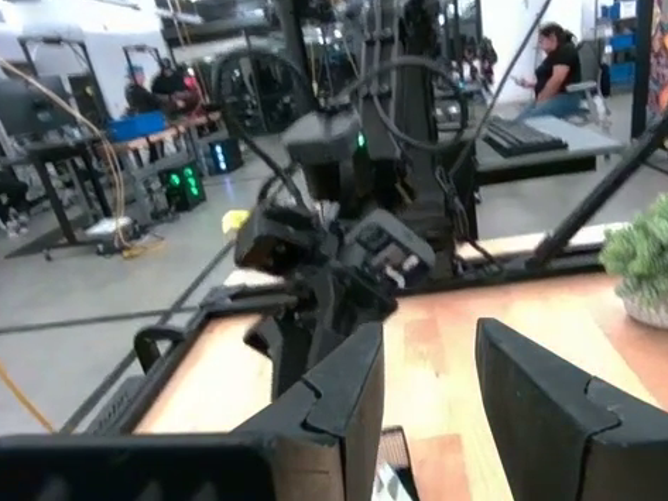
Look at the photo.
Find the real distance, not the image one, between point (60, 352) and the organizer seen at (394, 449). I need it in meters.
2.6 metres.

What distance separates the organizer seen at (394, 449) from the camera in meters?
0.4 metres.

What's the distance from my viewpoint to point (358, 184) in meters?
0.4 metres.

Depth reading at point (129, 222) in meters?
4.0 metres.

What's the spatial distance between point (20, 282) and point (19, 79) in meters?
1.5 metres.

